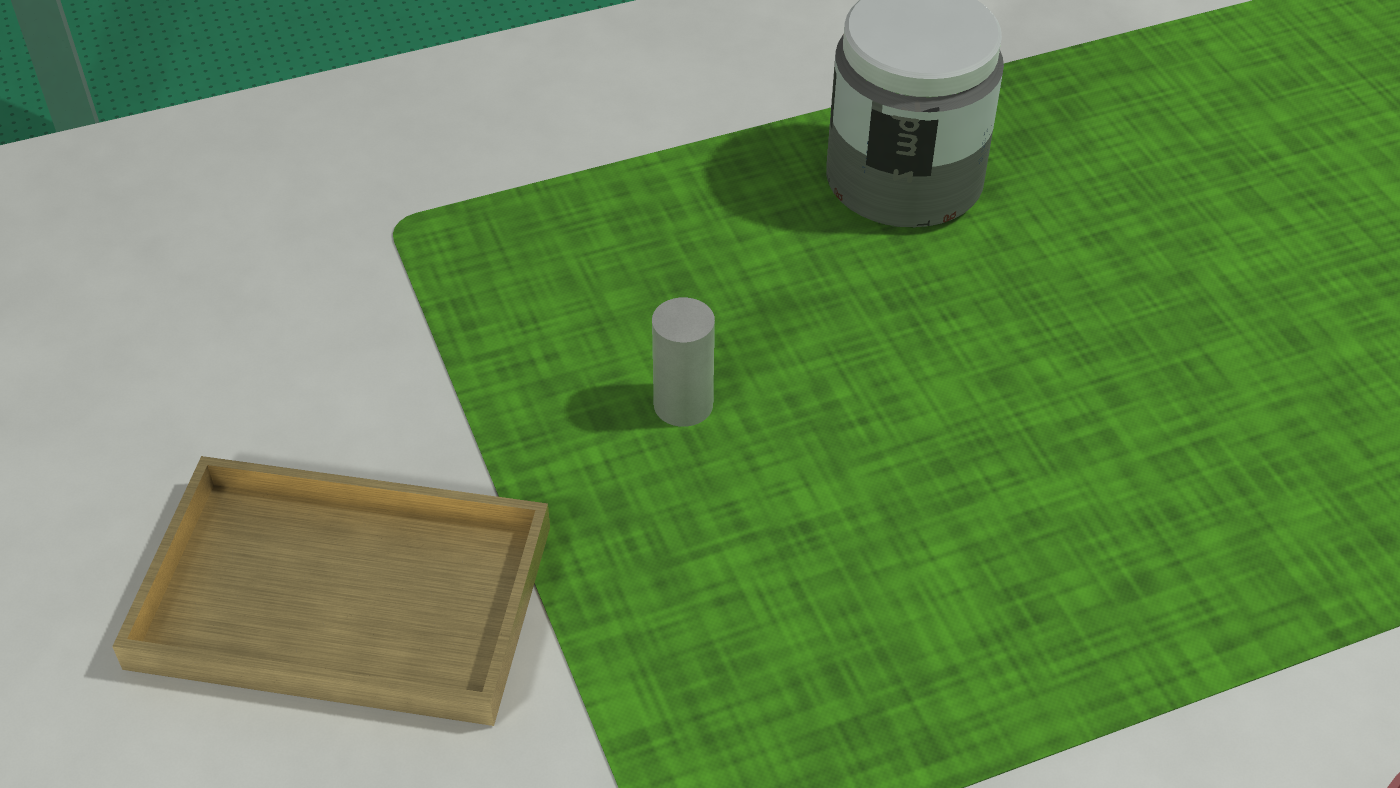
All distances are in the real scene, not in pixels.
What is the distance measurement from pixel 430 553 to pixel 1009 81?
46.1 centimetres

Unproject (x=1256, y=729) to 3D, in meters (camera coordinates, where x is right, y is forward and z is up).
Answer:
(0.234, 0.732, -0.141)

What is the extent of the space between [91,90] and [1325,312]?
6.130 ft

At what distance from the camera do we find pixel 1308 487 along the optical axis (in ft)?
2.682

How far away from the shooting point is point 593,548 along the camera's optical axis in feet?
2.595

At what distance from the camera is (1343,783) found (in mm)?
715

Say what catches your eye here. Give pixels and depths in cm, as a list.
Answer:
- tray [339,590]: 77.1 cm
- cylinder [683,361]: 80.6 cm

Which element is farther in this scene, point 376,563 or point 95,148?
point 95,148

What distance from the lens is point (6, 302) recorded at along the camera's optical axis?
0.895 metres

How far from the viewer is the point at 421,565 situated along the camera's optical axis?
780 mm

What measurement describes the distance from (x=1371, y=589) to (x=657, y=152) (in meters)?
0.440

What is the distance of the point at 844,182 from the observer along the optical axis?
36.54 inches

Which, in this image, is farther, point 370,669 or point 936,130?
point 936,130

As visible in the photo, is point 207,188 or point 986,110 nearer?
point 986,110

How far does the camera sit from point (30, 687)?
741 mm

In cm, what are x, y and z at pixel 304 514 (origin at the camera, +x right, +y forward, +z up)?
(-18.2, 79.9, -5.5)

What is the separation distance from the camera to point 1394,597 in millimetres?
776

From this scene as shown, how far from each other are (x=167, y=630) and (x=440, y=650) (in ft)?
0.394
